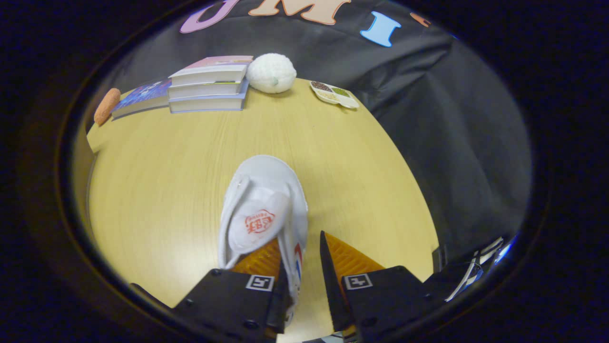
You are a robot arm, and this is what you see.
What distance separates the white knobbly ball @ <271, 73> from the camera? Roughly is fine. Close to 28 centimeters.
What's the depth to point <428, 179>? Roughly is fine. I'd estimate 61 centimeters.
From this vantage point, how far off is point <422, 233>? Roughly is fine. Approximately 27 centimeters.
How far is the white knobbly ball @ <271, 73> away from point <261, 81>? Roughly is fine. I get 3 centimeters.
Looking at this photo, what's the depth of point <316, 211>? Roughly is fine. It's 21 centimeters away.
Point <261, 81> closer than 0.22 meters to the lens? No
